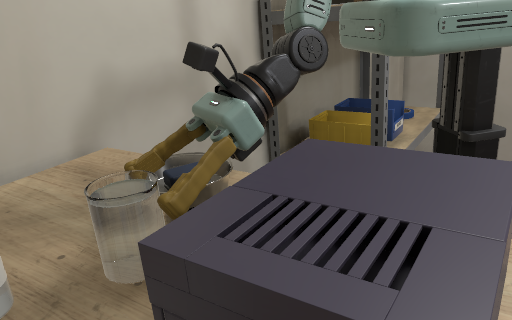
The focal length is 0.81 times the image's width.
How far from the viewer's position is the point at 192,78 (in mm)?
1121

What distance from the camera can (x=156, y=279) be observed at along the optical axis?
0.894 feet

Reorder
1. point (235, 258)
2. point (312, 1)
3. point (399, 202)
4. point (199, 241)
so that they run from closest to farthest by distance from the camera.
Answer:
point (235, 258), point (199, 241), point (399, 202), point (312, 1)

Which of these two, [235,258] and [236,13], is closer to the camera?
[235,258]

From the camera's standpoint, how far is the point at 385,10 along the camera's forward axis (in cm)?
59.3

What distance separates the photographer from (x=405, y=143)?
1527 millimetres

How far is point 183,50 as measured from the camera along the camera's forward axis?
3.544 ft

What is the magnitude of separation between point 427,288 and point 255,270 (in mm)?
89

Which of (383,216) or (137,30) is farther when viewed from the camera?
(137,30)

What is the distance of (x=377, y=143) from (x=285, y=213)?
3.320ft

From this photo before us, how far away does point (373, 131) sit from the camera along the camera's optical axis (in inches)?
48.64

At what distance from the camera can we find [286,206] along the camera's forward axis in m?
0.302

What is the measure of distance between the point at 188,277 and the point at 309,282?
7.7 cm

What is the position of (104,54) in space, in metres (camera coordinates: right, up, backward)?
(-0.325, 0.226, -0.889)

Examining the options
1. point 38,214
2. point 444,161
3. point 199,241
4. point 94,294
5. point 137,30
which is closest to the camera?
point 199,241

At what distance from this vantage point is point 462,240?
24.3cm

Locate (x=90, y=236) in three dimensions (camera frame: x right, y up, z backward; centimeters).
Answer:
(-20.4, -9.4, -51.1)

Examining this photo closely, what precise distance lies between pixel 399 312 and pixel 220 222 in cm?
13.5

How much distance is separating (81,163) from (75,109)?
0.136m

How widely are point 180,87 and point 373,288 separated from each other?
0.951 metres

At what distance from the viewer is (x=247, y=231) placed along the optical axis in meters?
0.275

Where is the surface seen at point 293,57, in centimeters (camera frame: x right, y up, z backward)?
(4.1, 11.3, -45.6)

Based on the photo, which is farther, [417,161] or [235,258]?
[417,161]
